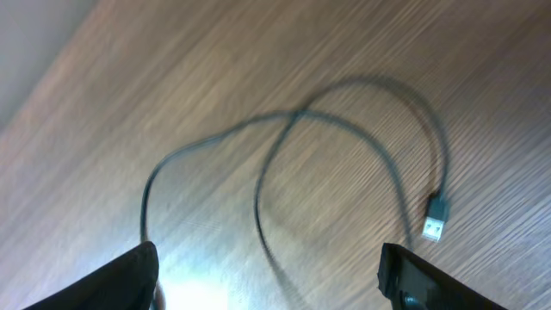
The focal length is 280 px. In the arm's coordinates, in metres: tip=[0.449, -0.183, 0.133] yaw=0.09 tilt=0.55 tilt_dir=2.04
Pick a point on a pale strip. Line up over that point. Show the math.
Pale strip: pixel (31, 34)
Where the gripper would land: (311, 208)
Error right in the image ≈ -0.300 m
Error up in the image ≈ 0.179 m
Image right, in the arm's axes = (cos(yaw), sin(yaw)) = (cos(0.09), sin(0.09)) = (0.996, 0.090)
Image up, in the arm's axes = (-sin(yaw), cos(yaw)) = (-0.090, 0.996)
Move = error right · image right + error up · image up = -0.300 · (0.996, 0.090) + 0.179 · (-0.090, 0.996) = (-0.315, 0.151) m
Goal = tip + move = (0.449, -0.183) + (-0.315, 0.151) = (0.134, -0.032) m
Distance to move = √((-0.315)² + 0.151²) = 0.349 m
Lined up already (within 0.02 m)? 0.349 ≥ 0.02, so no
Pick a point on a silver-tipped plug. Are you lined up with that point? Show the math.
Silver-tipped plug: pixel (436, 219)
Where the gripper would land: (311, 208)
Error right in the image ≈ 0.095 m
Error up in the image ≈ -0.005 m
Image right, in the arm's axes = (cos(yaw), sin(yaw)) = (cos(0.09), sin(0.09)) = (0.996, 0.090)
Image up, in the arm's axes = (-sin(yaw), cos(yaw)) = (-0.090, 0.996)
Move = error right · image right + error up · image up = 0.095 · (0.996, 0.090) + (-0.005) · (-0.090, 0.996) = (0.095, 0.004) m
Goal = tip + move = (0.449, -0.183) + (0.095, 0.004) = (0.544, -0.179) m
Distance to move = √(0.095² + 0.004²) = 0.095 m
Lined up (within 0.02 m)? 0.095 ≥ 0.02, so no
